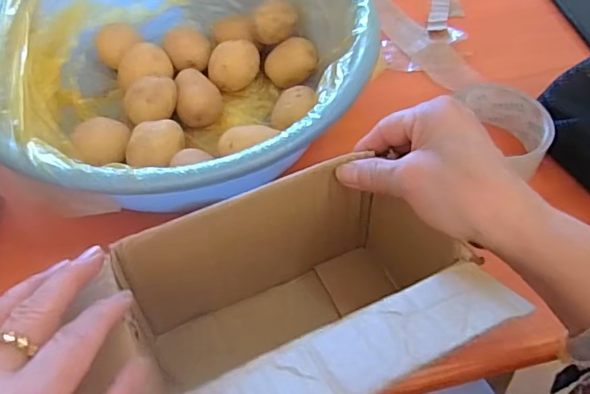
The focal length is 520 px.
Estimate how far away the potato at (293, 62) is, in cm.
52.4
